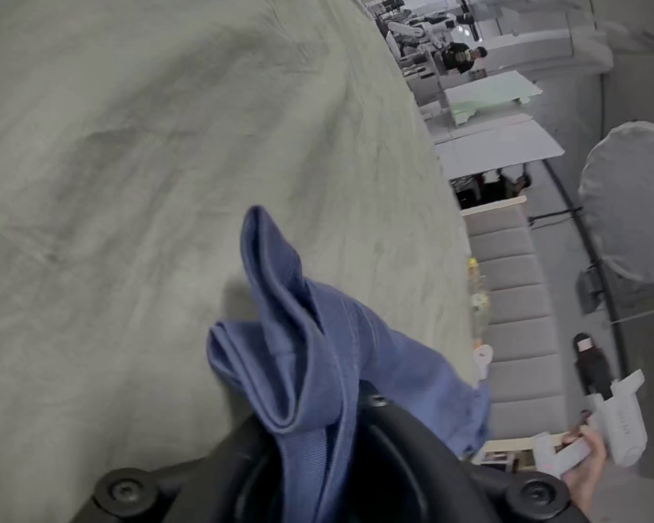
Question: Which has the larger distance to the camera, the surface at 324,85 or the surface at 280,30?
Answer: the surface at 324,85

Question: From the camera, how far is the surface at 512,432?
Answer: 70.3 cm

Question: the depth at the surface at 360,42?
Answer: 40.6 cm

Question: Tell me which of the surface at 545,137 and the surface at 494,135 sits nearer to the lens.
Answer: the surface at 545,137

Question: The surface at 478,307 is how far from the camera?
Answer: 81.7 cm

